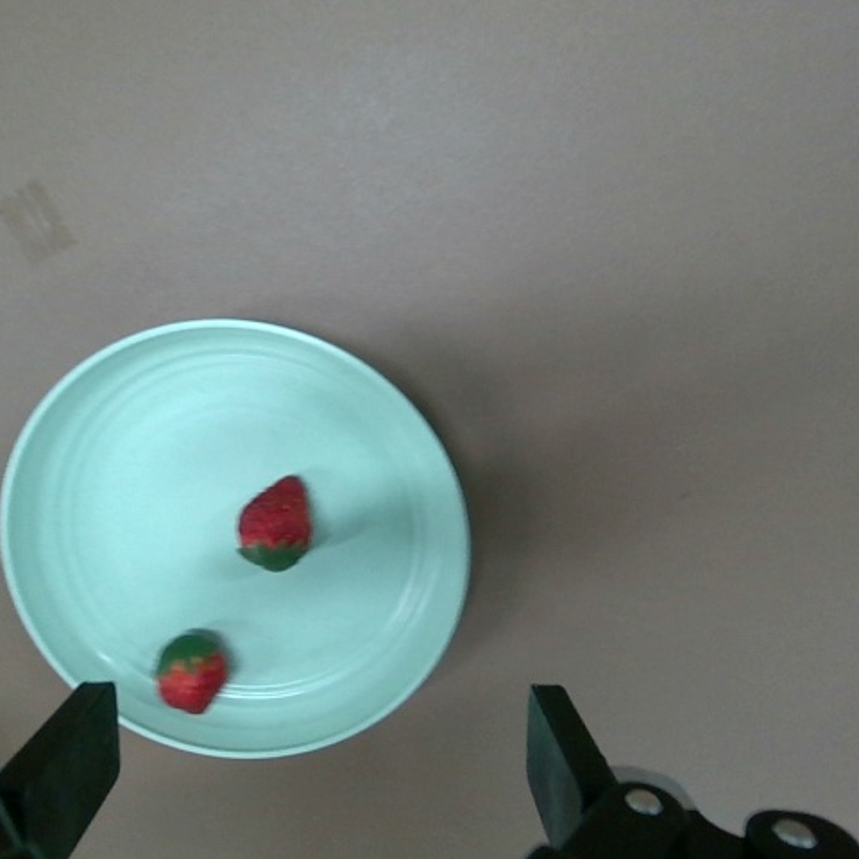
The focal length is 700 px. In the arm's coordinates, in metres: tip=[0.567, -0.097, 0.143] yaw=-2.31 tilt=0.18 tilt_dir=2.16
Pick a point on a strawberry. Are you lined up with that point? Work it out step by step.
Strawberry: pixel (274, 528)
Spot straight below the gripper: (358, 496)
Gap right in the image ≈ -0.032 m
Gap up in the image ≈ -0.005 m
Image right, in the arm's axes = (cos(yaw), sin(yaw)) = (cos(-2.31), sin(-2.31)) = (-0.674, -0.739)
Image up, in the arm's axes = (-sin(yaw), cos(yaw)) = (0.739, -0.674)
Move = gap right × image right + gap up × image up = -0.032 × (-0.674, -0.739) + (-0.005) × (0.739, -0.674) = (0.018, 0.027) m
Target = tip + move = (0.567, -0.097) + (0.018, 0.027) = (0.585, -0.070) m
Length of the move = √(0.018² + 0.027²) = 0.032 m
Lined up (within 0.02 m)? 0.032 ≥ 0.02, so no
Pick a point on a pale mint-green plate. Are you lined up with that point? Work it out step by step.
Pale mint-green plate: pixel (142, 455)
Spot straight below the gripper: (358, 496)
Gap right in the image ≈ -0.094 m
Gap up in the image ≈ 0.019 m
Image right, in the arm's axes = (cos(yaw), sin(yaw)) = (cos(-2.31), sin(-2.31)) = (-0.674, -0.739)
Image up, in the arm's axes = (-sin(yaw), cos(yaw)) = (0.739, -0.674)
Move = gap right × image right + gap up × image up = -0.094 × (-0.674, -0.739) + 0.019 × (0.739, -0.674) = (0.077, 0.057) m
Target = tip + move = (0.567, -0.097) + (0.077, 0.057) = (0.644, -0.040) m
Length of the move = √(0.077² + 0.057²) = 0.096 m
Lined up (within 0.02 m)? 0.096 ≥ 0.02, so no
